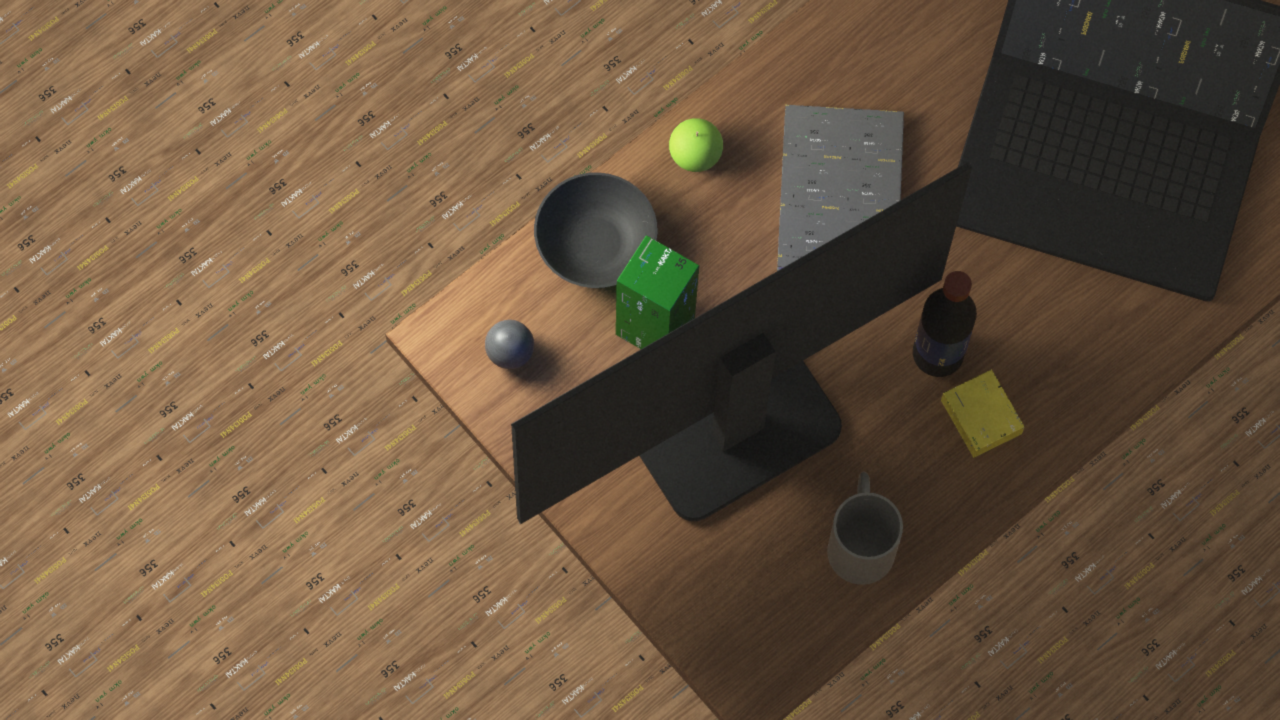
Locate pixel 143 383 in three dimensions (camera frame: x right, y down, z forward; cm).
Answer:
(-68.7, 3.2, 501.5)

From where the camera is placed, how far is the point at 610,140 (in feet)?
16.870

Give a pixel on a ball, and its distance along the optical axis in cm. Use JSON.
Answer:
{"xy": [509, 344], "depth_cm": 411.4}

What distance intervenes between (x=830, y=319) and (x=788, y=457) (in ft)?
0.672

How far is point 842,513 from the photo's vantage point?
4.040 meters

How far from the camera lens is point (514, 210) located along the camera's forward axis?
5106 millimetres

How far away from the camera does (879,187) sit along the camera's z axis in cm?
422.6

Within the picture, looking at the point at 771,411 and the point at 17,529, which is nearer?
the point at 771,411

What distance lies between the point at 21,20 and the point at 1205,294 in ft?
6.164

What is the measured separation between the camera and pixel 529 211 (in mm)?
5105

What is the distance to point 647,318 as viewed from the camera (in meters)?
4.061

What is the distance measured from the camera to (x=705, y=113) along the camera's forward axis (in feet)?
14.005

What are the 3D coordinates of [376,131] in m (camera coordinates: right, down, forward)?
(-0.374, -0.324, 5.141)

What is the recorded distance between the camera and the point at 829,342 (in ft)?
13.378

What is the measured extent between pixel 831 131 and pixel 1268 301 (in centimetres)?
54.4

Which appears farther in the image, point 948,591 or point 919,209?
point 948,591

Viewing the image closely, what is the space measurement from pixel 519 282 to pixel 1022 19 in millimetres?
662

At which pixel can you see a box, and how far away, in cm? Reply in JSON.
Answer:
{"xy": [982, 413], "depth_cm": 412.4}

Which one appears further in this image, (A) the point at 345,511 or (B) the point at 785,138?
(A) the point at 345,511
